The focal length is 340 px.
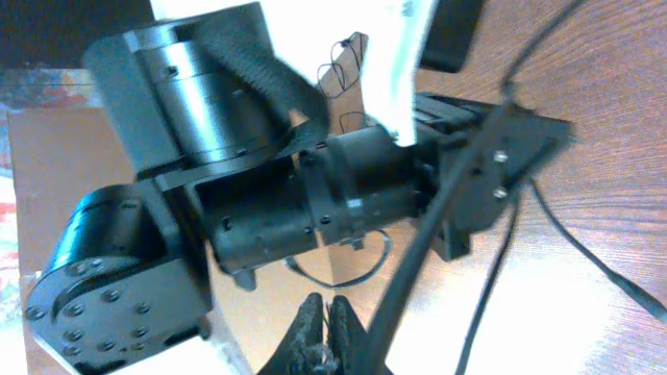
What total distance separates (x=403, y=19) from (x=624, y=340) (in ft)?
1.175

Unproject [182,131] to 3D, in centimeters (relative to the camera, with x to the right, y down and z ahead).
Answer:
(-5.4, -2.0, 12.2)

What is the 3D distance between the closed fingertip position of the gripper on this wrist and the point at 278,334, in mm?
965

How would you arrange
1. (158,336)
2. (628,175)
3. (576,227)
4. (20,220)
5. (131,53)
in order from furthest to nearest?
1. (20,220)
2. (576,227)
3. (628,175)
4. (158,336)
5. (131,53)

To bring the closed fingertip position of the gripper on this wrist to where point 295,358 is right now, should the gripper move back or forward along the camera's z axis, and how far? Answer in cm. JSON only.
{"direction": "back", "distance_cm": 3.5}

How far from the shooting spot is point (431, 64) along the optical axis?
14.9cm

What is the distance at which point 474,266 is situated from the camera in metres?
0.472

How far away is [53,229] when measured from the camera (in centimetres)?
81.8

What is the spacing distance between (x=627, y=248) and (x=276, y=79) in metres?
0.342

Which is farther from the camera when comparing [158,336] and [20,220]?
[20,220]

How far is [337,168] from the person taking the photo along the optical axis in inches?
6.27

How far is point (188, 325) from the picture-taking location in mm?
145

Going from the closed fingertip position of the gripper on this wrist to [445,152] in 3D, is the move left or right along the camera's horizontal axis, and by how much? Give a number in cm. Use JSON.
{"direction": "right", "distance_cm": 5.0}

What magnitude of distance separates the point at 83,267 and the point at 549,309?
16.91 inches

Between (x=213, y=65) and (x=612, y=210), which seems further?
(x=612, y=210)

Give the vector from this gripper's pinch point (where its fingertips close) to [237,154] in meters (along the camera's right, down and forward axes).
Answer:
(-0.035, -0.047, 0.033)

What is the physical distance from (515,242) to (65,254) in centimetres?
42.6

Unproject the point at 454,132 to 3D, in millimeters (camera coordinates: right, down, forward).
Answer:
(55, -24, 150)

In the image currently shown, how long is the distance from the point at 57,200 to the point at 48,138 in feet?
0.519

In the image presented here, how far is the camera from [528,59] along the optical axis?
1.179 ft

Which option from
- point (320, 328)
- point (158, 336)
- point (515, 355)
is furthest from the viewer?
point (515, 355)

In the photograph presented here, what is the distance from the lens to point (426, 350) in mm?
609

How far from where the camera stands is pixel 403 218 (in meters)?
0.170

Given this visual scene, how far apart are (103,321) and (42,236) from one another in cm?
92.2

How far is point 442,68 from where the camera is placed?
0.151 meters

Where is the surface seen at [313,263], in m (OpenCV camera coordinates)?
(-0.053, 0.230, 1.025)

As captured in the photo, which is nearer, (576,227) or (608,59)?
(608,59)
